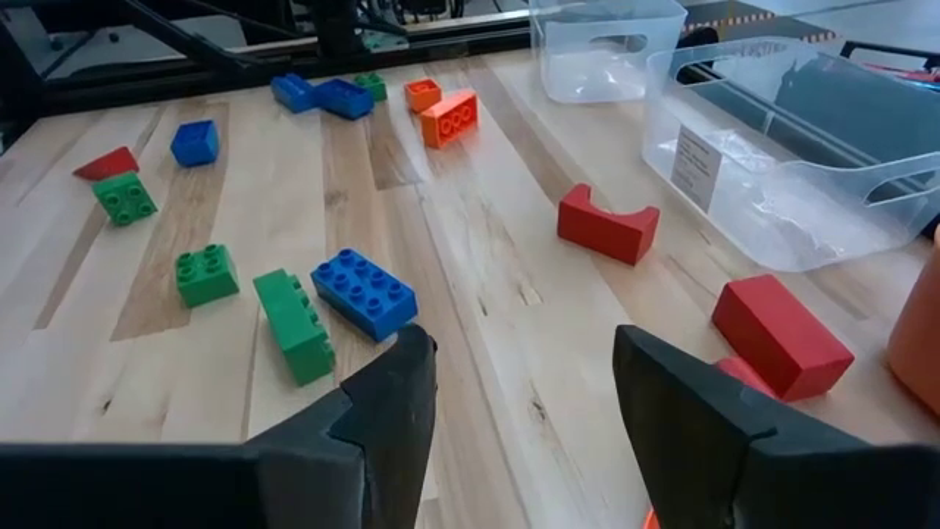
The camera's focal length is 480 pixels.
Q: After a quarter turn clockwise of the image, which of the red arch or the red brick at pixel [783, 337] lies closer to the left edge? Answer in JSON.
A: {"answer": "the red brick"}
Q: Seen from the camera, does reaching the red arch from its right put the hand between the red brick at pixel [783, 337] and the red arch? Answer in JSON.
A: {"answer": "yes"}
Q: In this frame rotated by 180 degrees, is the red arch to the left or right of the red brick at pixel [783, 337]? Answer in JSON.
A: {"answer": "right"}
